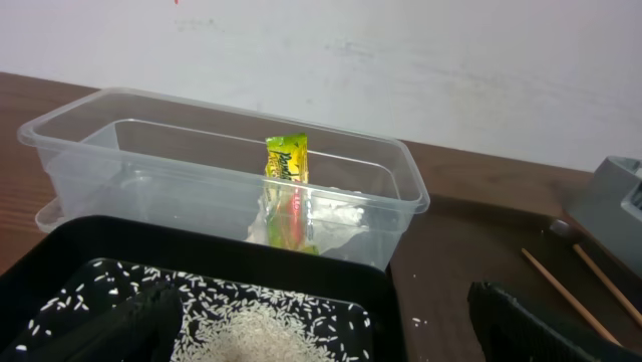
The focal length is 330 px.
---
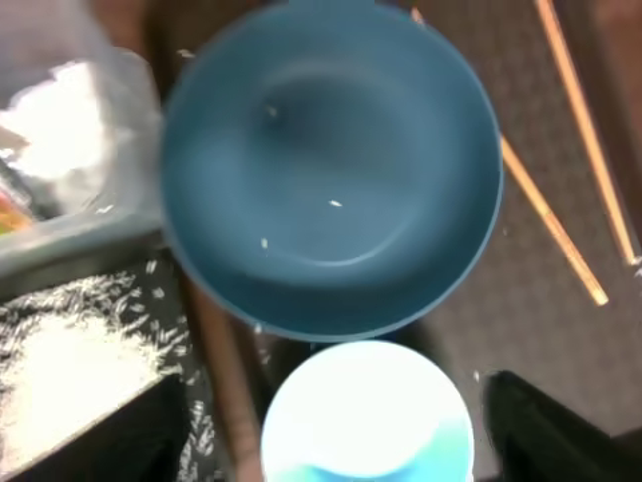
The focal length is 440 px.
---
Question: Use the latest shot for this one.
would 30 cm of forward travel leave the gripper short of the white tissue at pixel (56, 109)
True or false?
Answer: false

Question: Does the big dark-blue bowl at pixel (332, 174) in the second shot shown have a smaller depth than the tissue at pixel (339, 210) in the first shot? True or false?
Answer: false

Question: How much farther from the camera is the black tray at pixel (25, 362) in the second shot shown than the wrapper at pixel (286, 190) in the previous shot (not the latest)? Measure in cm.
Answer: 4.0 cm

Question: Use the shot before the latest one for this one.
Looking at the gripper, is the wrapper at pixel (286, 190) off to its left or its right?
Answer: left

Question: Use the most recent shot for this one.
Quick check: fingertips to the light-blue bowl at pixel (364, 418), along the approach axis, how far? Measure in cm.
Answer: 13.1 cm

